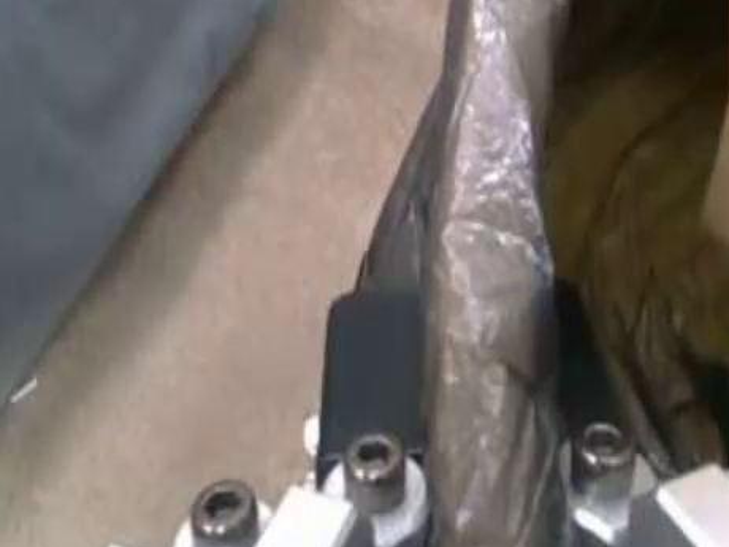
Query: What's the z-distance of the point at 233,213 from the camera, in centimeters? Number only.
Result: 73.1
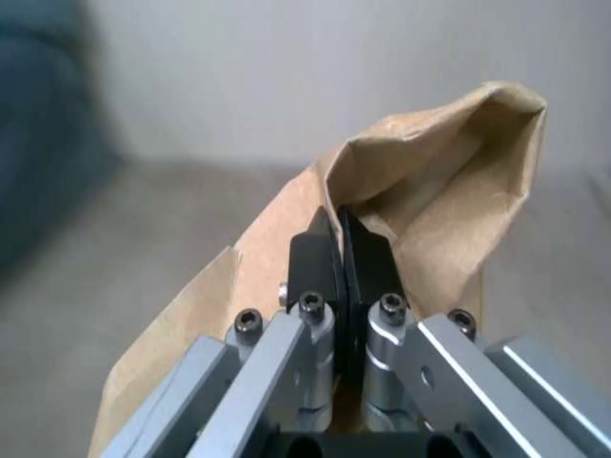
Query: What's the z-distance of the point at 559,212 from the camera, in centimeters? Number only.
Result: 59.4
